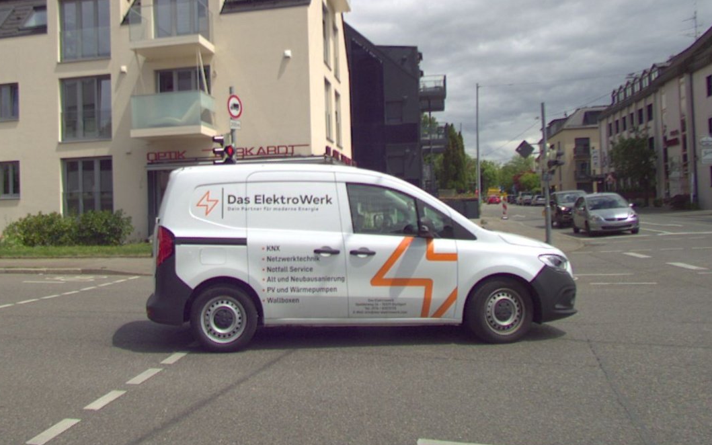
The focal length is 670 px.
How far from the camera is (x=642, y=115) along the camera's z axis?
6321 centimetres

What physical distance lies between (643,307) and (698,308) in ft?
1.89

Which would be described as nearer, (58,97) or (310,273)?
(310,273)

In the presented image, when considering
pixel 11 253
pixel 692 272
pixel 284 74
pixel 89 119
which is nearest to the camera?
pixel 692 272

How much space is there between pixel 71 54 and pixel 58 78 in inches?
42.4

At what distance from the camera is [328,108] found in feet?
85.2

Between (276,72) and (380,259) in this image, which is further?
(276,72)

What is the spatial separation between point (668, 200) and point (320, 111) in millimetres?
40171

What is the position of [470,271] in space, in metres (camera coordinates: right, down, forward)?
(1.11, 0.46, 6.97)

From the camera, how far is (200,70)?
20.5 meters

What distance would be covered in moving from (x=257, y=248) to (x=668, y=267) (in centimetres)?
949

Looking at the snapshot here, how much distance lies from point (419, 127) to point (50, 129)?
21669 mm

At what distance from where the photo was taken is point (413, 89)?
1509 inches

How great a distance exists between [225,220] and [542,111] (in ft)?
53.4

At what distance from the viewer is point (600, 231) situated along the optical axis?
87.7ft

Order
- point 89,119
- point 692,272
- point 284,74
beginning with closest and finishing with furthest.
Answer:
1. point 692,272
2. point 284,74
3. point 89,119

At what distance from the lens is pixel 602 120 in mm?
78251

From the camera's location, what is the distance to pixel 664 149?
5864 centimetres

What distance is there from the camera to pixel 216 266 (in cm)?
626

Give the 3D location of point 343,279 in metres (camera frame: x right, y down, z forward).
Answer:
(-0.13, 0.52, 6.45)

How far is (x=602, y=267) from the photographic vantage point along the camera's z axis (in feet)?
44.2

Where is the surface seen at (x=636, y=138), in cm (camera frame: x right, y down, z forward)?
(2257, -685, 5893)

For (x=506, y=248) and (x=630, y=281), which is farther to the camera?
(x=630, y=281)
